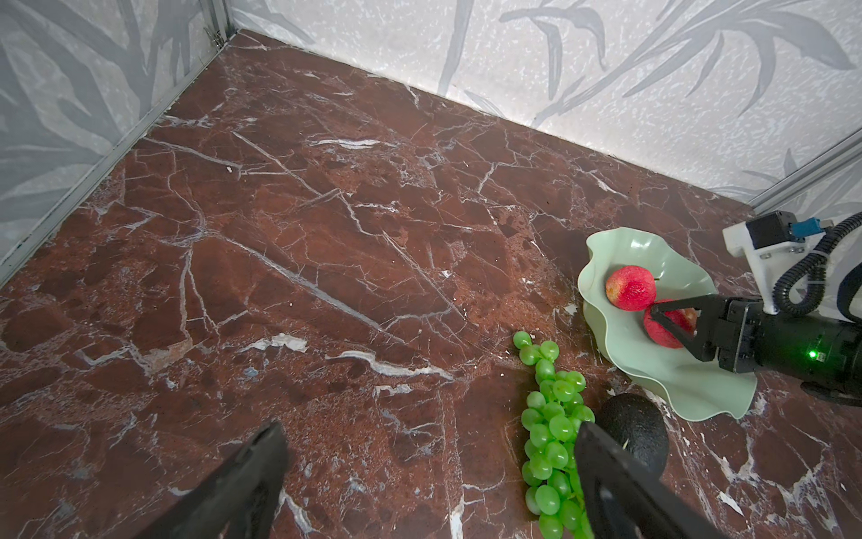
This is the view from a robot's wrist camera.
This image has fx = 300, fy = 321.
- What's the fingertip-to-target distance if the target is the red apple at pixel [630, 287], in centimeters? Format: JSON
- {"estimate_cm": 38.3}
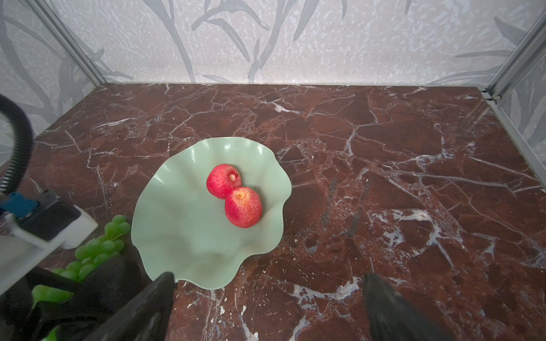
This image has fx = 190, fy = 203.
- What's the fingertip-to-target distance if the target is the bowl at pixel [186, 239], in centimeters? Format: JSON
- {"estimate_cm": 24.7}
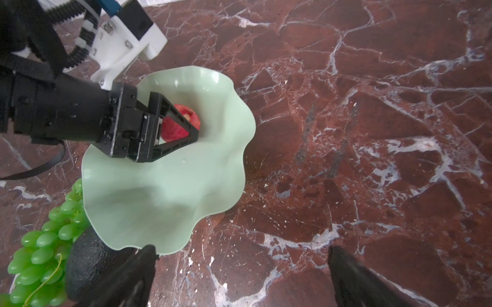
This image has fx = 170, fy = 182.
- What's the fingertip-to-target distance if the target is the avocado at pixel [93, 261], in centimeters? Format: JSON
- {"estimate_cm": 19.9}
